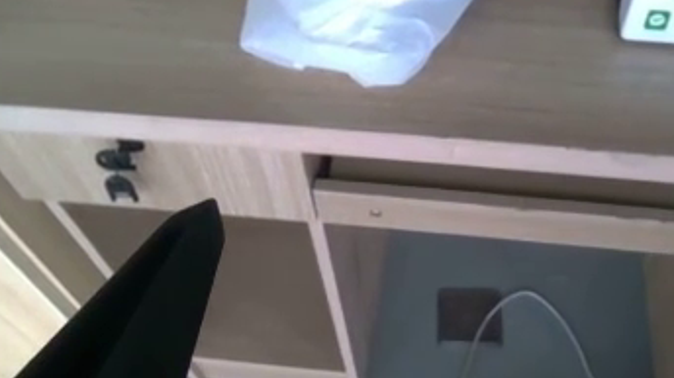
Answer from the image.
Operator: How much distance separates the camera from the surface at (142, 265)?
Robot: I'd estimate 10.8 centimetres.
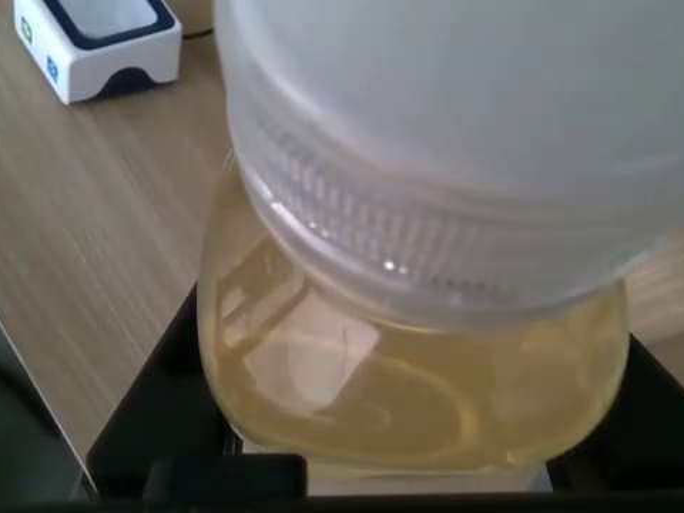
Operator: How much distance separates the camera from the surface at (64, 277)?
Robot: I'd estimate 33.4 centimetres.
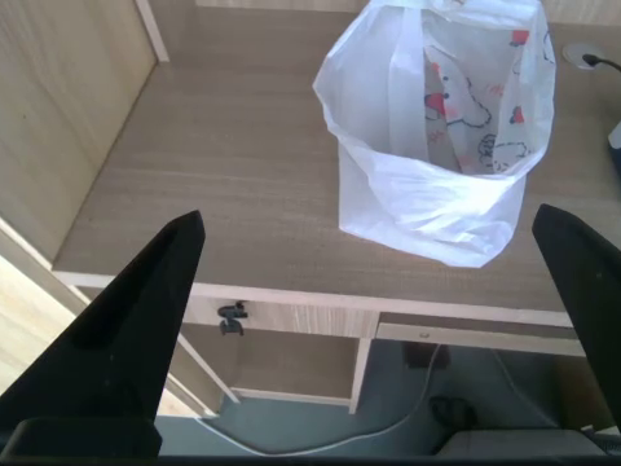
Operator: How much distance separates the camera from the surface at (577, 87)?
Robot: I'd estimate 53.5 centimetres.
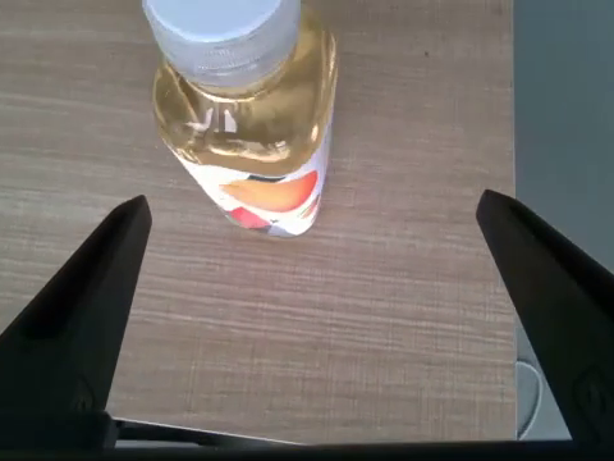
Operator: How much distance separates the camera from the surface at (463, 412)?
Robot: I'd estimate 23.8 centimetres.
